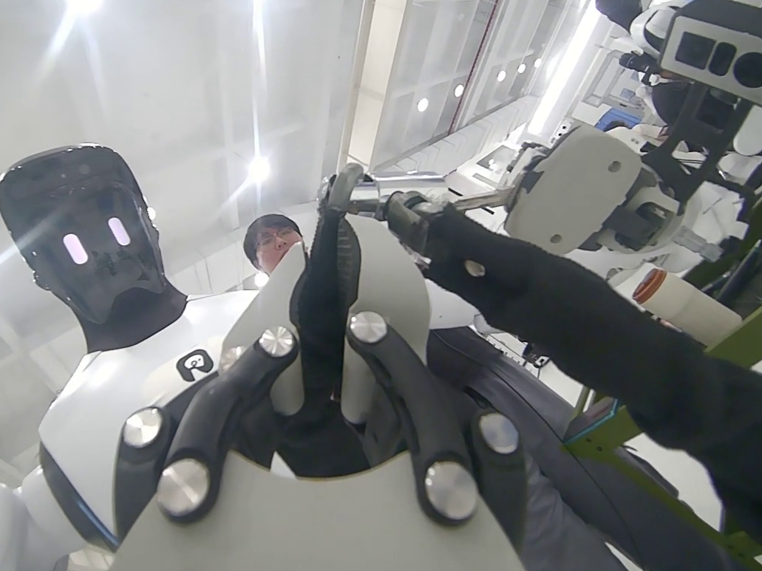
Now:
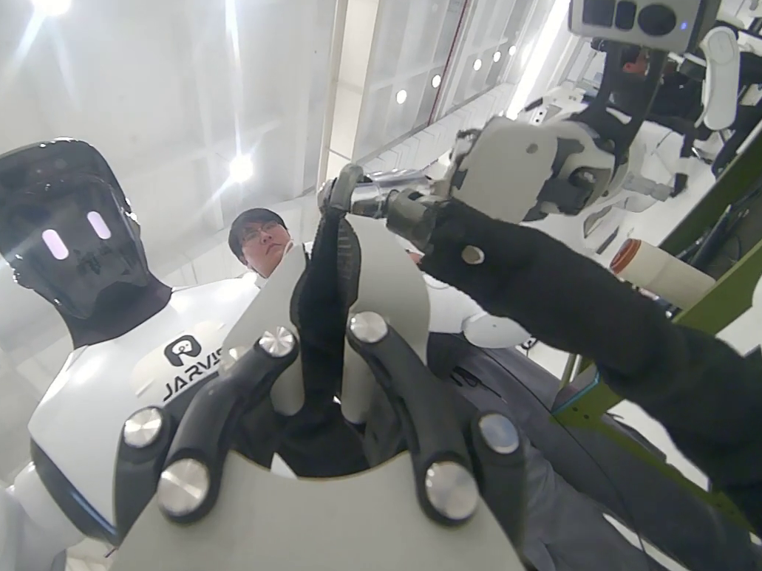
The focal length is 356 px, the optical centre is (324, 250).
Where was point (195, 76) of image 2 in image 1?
[219, 77]
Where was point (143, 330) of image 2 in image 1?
[157, 340]
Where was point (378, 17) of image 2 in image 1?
[403, 25]
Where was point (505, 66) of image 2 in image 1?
[530, 79]
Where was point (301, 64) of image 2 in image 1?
[324, 69]
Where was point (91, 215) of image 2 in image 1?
[112, 221]
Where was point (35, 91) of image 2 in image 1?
[63, 85]
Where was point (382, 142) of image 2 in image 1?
[401, 150]
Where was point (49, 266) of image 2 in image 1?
[67, 269]
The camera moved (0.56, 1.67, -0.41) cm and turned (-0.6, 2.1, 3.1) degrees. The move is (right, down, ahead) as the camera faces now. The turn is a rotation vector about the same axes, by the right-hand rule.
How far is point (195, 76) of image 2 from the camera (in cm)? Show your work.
Match in image 1: (219, 77)
Lens distortion: small
Corrected for the turn = (219, 77) rotated by (0.6, -2.1, -3.1) degrees = (195, 77)
Shift in y = 77 - 76 = 1 px, too small to triangulate
Depth ~ 396.3 cm
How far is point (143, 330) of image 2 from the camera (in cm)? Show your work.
Match in image 1: (157, 340)
Lens distortion: small
Corrected for the turn = (157, 340) rotated by (0.6, -2.1, -3.1) degrees = (146, 347)
Shift in y = 347 - 330 = 17 px
Pixels from centre = 347 - 250 = 97 px
Depth = (focal length * move down - pixels from centre * move ahead) / shift = (356 * 1.67 - 97 * (-0.41)) / 17 = (594.52 - (-39.77)) / 17 = 634.29 / 17 = 37.3 cm
